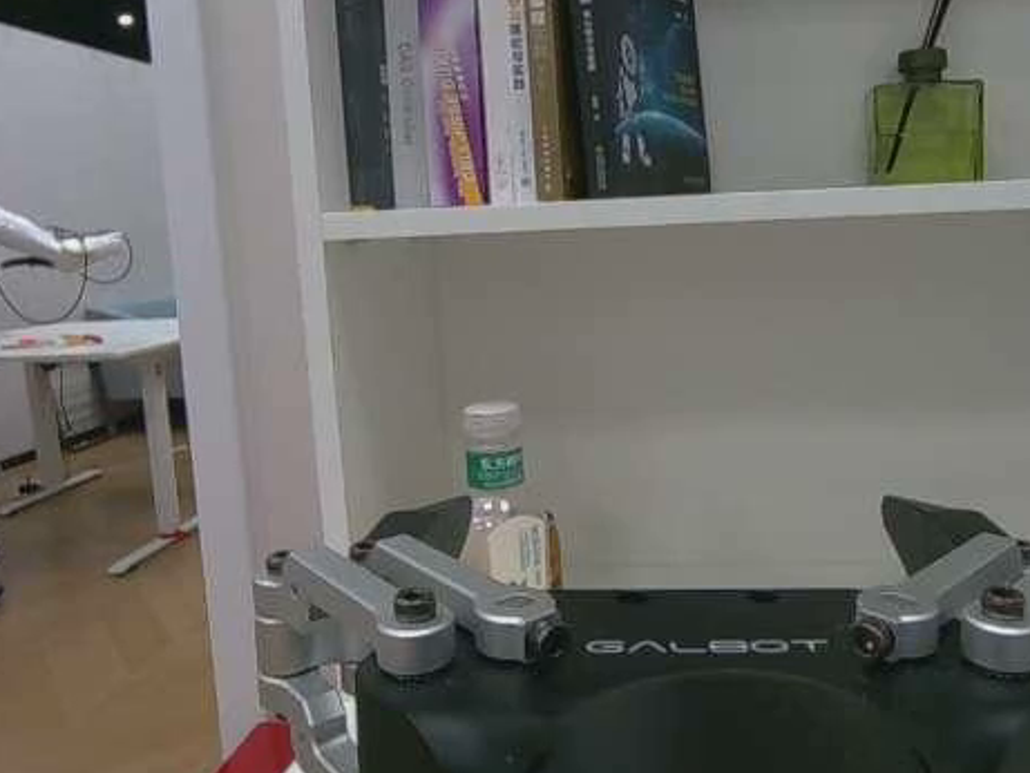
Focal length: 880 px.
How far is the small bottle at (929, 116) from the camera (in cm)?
73.5
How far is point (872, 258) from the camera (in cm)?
79.8
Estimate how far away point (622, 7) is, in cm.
64.7
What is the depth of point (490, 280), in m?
0.829
